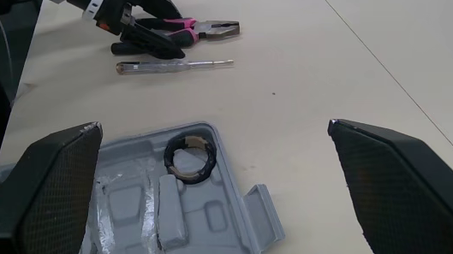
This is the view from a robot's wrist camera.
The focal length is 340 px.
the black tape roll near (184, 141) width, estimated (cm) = 4.5
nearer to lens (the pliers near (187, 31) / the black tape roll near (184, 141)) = black tape roll
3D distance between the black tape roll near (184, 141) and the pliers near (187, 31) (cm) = 16.9
